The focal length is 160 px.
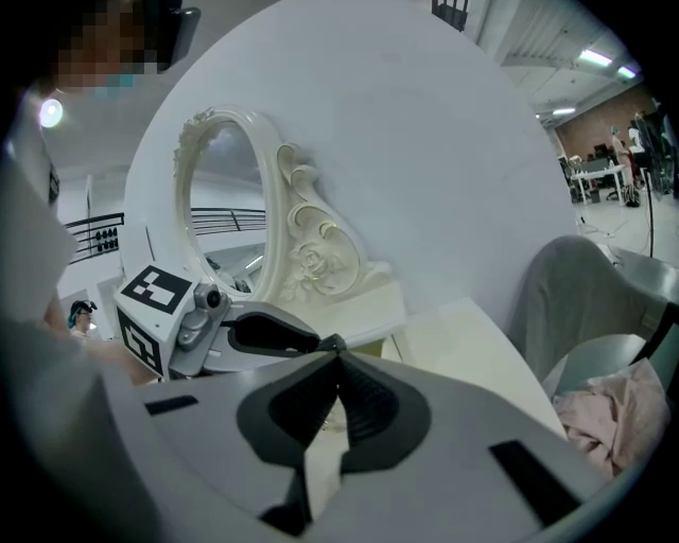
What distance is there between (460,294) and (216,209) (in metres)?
5.124

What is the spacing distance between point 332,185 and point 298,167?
0.238ft

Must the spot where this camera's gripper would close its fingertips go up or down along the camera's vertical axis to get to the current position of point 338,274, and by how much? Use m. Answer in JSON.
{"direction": "up", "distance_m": 0.048}

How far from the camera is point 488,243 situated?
9.11 inches

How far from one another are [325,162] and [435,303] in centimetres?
35.5

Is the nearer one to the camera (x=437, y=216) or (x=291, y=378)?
(x=291, y=378)

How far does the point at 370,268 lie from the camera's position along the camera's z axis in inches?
10.98

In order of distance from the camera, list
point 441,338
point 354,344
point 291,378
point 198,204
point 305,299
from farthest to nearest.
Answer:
point 198,204, point 305,299, point 441,338, point 354,344, point 291,378

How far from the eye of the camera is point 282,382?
6.3 centimetres

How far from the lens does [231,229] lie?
13.301 feet

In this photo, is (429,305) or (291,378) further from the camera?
(429,305)

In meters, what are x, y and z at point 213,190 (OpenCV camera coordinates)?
(-3.378, -2.140, 3.289)

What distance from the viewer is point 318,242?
0.292 m

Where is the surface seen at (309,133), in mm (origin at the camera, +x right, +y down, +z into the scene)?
(-67, -286, 266)

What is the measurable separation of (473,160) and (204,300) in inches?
17.17

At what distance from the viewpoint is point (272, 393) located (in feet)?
0.174

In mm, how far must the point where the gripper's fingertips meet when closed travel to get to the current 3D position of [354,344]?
71

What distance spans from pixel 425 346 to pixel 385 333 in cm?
10.7

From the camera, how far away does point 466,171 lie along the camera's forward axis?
0.697 feet

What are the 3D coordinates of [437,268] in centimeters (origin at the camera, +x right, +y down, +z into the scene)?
(17.9, -0.4, 27.2)

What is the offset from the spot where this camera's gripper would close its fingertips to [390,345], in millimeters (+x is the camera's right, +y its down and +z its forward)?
(63, 31, 62)

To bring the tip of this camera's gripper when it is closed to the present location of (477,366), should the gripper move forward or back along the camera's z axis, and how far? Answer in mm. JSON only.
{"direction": "forward", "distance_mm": 28}

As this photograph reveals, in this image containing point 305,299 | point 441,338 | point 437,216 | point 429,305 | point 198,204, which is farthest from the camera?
point 198,204

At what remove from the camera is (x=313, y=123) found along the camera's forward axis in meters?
0.258

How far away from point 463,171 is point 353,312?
0.311 m

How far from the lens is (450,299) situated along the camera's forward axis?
0.910 ft
